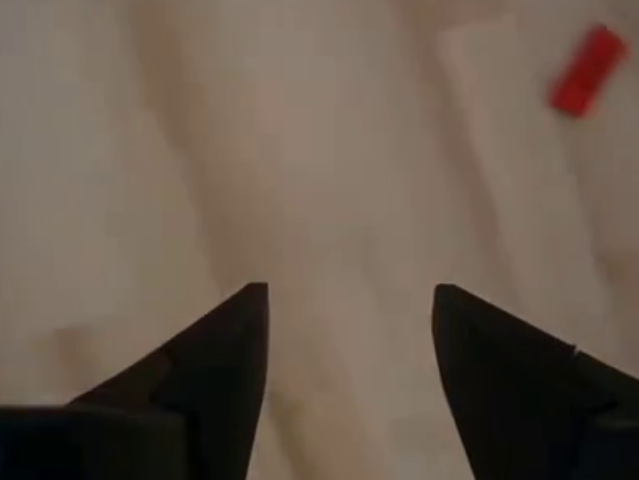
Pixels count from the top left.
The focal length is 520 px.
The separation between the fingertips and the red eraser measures 24 cm.
